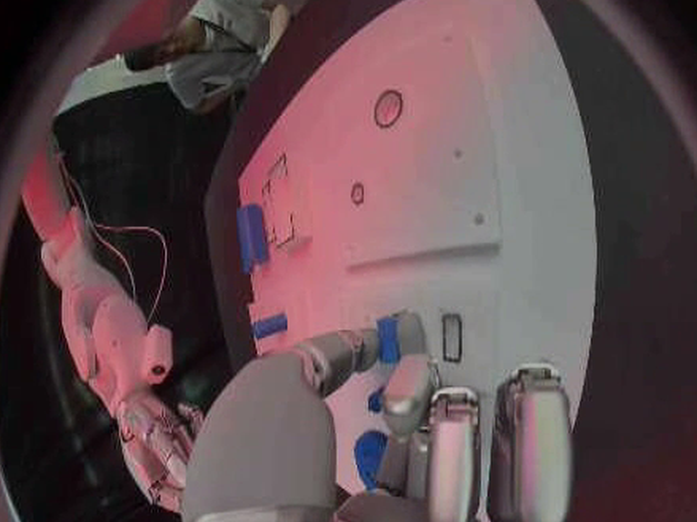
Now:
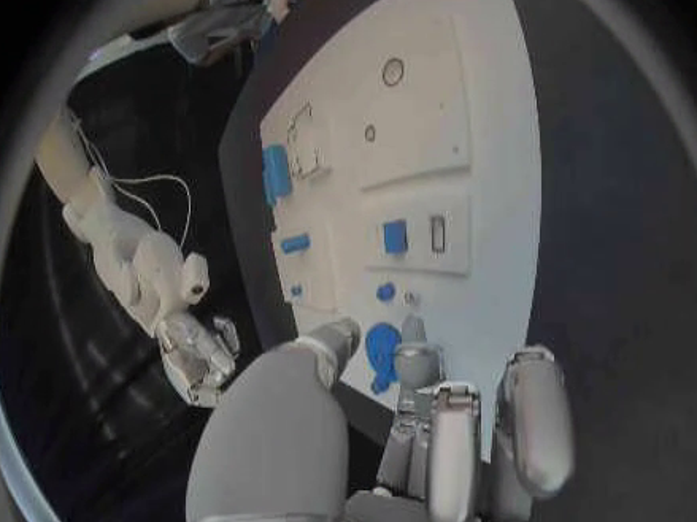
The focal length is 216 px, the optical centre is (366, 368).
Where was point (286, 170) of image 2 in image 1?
[262, 235]
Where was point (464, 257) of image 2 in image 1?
[488, 373]
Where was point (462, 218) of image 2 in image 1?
[488, 318]
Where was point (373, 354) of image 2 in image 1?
[365, 469]
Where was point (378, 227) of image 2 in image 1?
[370, 319]
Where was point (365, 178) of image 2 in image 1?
[352, 254]
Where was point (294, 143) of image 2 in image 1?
[270, 203]
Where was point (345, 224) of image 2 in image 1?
[327, 310]
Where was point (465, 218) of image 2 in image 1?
[492, 318]
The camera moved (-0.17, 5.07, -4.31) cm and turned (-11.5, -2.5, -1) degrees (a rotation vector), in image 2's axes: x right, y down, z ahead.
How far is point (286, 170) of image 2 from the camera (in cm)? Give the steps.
Same point in image 1: (262, 235)
Lens distortion: too large to triangulate
Depth by eye ≈ 24.9 cm
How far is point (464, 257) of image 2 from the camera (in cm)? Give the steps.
Same point in image 1: (488, 373)
Lens distortion: too large to triangulate
Depth by eye ≈ 15.2 cm
